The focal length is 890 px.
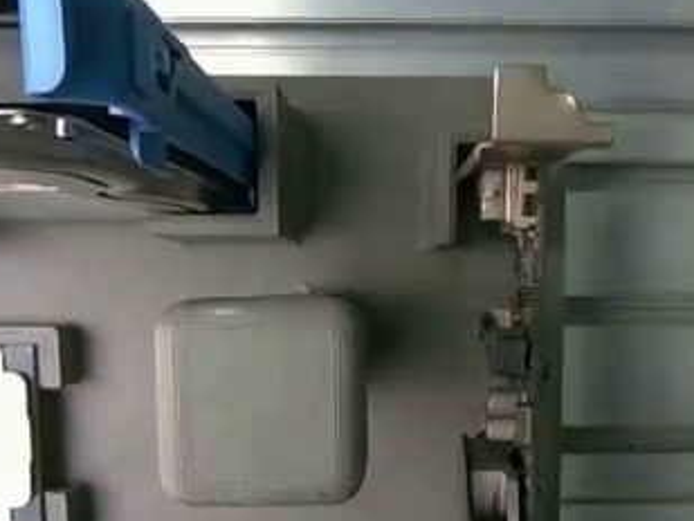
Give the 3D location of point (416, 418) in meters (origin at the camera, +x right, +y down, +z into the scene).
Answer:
(0.021, 0.047, 0.260)

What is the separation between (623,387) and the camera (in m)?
0.259

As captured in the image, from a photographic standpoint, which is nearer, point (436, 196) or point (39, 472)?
point (436, 196)

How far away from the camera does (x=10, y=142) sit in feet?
0.414

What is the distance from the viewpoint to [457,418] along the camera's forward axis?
0.259 meters

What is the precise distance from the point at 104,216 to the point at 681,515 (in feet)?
0.630

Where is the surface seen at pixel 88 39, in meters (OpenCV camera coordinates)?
(-0.029, -0.025, 0.109)

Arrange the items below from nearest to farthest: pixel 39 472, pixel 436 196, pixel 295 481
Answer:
pixel 295 481 < pixel 436 196 < pixel 39 472

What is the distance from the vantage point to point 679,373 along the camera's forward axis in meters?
0.258

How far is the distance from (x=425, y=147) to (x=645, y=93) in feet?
0.219

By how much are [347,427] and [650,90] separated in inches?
7.07

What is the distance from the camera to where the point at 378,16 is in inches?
10.51

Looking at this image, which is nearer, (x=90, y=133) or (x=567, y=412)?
(x=90, y=133)

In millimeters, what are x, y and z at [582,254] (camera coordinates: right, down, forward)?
(70, -2, 261)

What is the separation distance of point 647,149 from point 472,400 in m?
0.090

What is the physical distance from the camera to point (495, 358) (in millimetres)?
192

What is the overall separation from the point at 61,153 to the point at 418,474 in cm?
16.2

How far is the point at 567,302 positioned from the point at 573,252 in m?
0.015

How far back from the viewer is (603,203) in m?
0.261

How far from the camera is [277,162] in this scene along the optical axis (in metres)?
0.224

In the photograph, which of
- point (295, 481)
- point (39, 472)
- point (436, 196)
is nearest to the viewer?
point (295, 481)

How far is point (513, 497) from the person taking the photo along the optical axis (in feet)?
0.602
